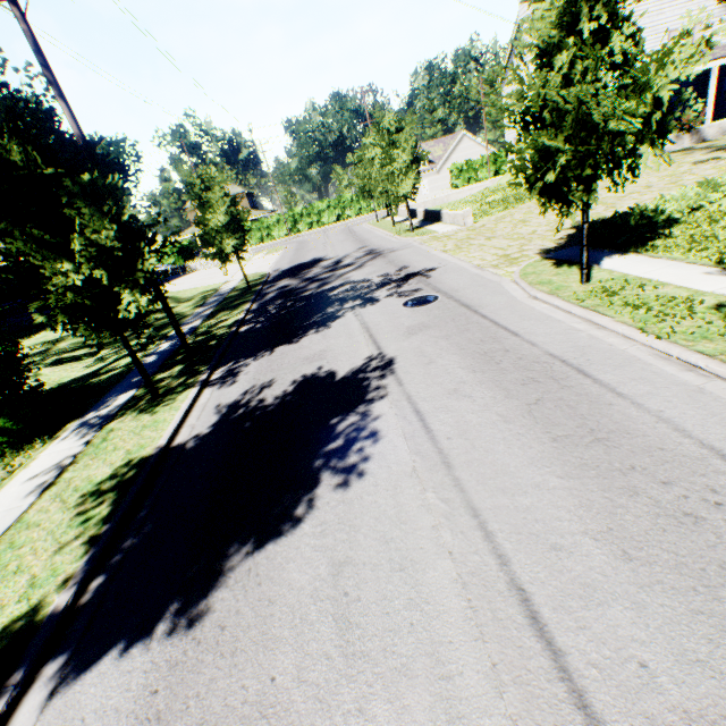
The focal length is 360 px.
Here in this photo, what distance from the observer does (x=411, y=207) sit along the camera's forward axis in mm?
38094

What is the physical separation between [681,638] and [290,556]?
11.5ft

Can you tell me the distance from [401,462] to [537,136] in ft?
22.5

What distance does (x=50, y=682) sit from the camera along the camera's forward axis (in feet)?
11.7

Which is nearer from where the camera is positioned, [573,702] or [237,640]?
[573,702]

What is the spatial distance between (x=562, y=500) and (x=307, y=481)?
3.21 meters

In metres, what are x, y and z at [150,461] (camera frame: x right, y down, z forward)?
(-3.86, 1.78, 6.59)

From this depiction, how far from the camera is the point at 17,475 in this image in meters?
7.40

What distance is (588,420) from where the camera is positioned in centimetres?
489

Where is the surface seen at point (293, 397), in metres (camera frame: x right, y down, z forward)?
(-1.46, 0.73, 7.62)

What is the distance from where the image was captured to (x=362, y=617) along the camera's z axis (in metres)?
3.36

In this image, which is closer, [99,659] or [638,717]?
[638,717]

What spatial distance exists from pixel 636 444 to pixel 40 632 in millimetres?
7092

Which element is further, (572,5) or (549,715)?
(572,5)

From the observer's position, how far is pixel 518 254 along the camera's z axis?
42.3 ft

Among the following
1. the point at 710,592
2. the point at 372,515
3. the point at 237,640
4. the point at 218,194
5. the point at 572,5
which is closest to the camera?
the point at 710,592

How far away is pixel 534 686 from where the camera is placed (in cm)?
263

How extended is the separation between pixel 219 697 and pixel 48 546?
3.93 m

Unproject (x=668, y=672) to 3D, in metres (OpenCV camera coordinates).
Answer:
(2.13, 2.15, 2.53)

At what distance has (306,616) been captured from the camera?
3.50 m

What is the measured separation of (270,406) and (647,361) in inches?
264

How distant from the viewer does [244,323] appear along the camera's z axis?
46.8 ft

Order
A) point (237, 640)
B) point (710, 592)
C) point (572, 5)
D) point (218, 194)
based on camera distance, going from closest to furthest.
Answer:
point (710, 592)
point (237, 640)
point (572, 5)
point (218, 194)
